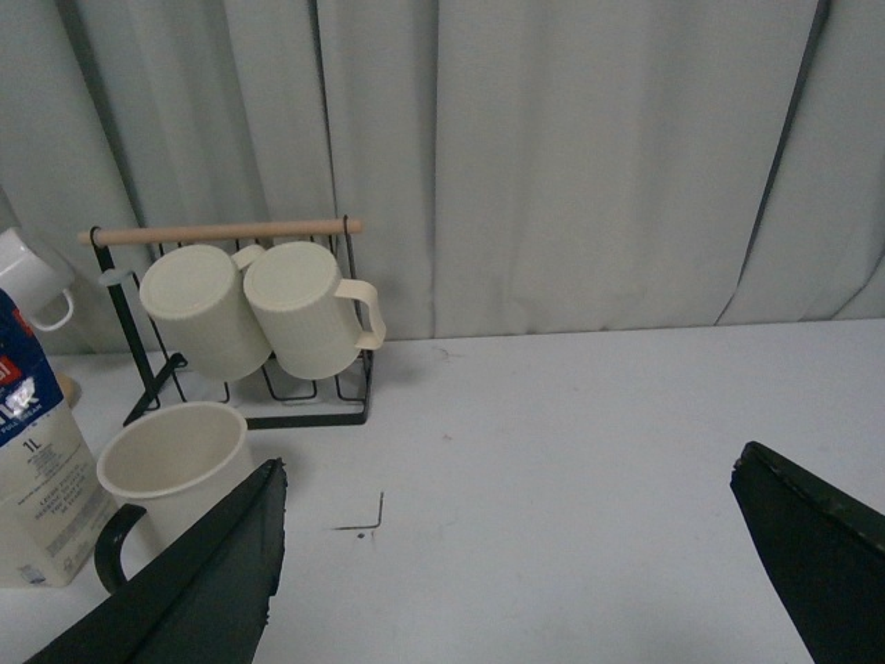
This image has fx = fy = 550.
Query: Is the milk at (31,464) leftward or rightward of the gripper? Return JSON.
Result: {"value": "left"}
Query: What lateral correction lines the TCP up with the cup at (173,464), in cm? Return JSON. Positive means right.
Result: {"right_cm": -21.1}
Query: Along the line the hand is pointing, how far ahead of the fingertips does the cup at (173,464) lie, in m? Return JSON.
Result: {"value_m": 0.232}
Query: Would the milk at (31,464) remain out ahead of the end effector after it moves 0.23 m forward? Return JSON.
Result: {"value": false}
